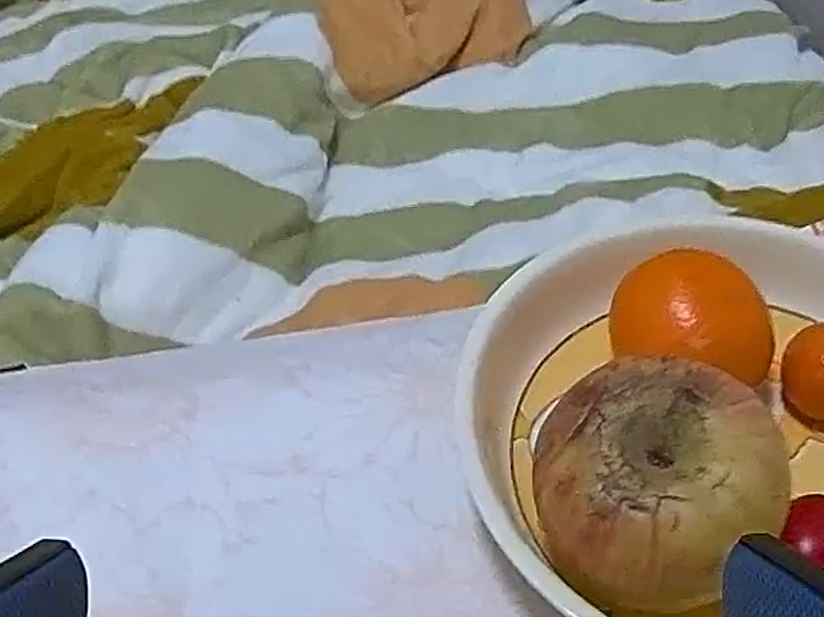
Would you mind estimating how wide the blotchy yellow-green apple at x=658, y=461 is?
2.7 inches
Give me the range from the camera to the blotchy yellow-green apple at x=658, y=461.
9.9 inches
